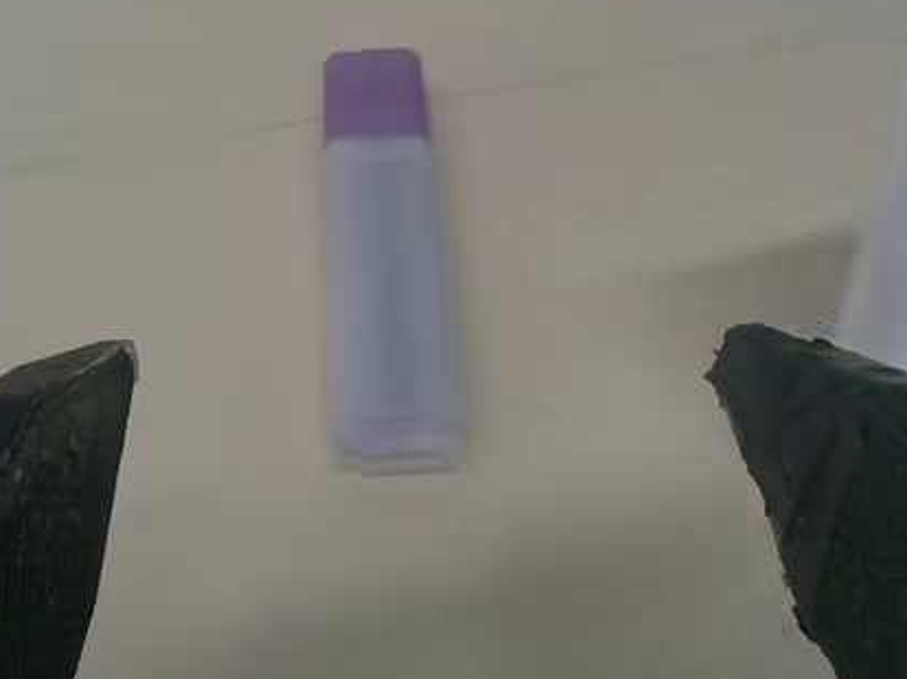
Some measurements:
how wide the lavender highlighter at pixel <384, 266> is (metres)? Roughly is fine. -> ~0.03 metres
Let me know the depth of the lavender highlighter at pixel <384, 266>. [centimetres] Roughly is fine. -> ~19 centimetres
